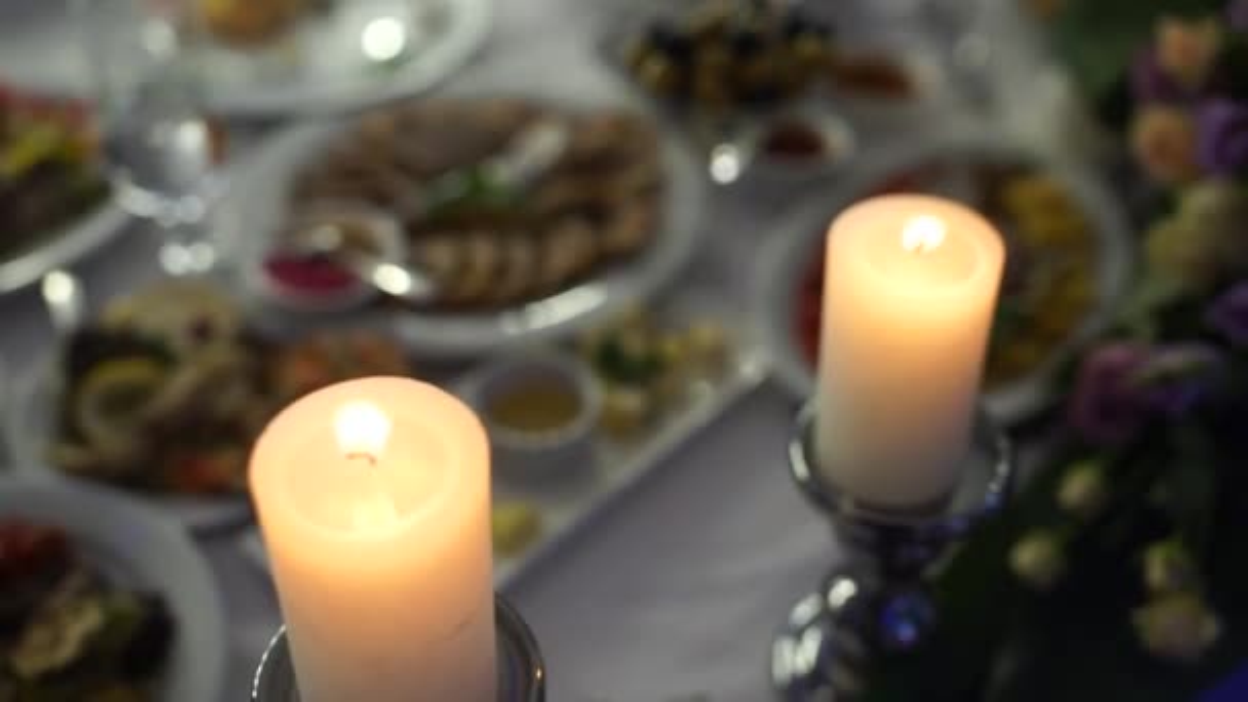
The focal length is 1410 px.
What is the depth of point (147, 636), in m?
0.82
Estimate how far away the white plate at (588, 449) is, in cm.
97.8
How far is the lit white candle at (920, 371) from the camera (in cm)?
63.4
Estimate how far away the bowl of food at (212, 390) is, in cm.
99.4
